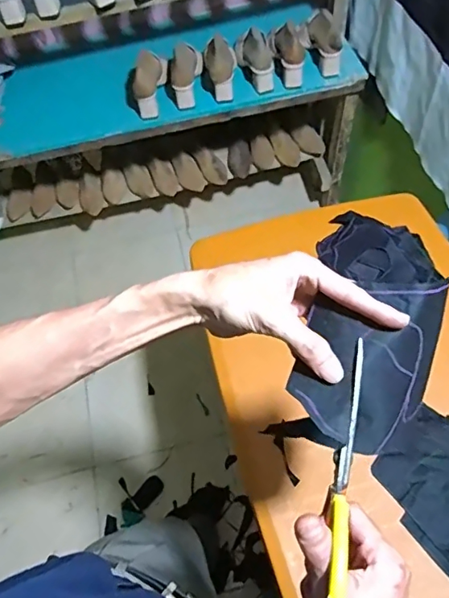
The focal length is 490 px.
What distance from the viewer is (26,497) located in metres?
1.43

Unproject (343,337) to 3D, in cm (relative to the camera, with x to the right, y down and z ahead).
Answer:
(9.2, 3.0, 37.7)

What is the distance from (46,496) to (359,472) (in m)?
1.07

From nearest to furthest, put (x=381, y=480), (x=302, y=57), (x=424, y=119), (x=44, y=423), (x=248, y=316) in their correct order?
(x=248, y=316)
(x=381, y=480)
(x=424, y=119)
(x=302, y=57)
(x=44, y=423)

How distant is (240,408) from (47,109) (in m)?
1.18

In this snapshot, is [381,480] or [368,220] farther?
[368,220]

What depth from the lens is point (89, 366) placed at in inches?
15.59

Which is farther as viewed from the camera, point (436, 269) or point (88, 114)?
point (88, 114)

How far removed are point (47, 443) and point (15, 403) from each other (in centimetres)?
124.8

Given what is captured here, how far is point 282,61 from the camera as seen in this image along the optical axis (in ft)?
4.25

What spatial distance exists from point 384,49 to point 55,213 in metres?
1.15

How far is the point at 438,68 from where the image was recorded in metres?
1.06

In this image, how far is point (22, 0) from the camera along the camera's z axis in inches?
44.31

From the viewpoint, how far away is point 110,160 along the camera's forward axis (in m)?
1.72

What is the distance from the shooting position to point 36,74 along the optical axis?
4.754 ft

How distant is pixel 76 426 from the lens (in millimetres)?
1542

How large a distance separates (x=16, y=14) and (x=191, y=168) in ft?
2.26

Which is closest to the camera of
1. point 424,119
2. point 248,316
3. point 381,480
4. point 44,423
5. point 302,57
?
point 248,316

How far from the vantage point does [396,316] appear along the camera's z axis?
0.36 metres

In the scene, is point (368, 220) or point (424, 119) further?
point (424, 119)

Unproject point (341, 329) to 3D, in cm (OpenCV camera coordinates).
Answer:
(9.0, 2.4, 37.9)

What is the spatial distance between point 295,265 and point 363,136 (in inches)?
52.56

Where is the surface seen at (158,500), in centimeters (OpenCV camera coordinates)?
(-19.3, 58.4, 141.7)
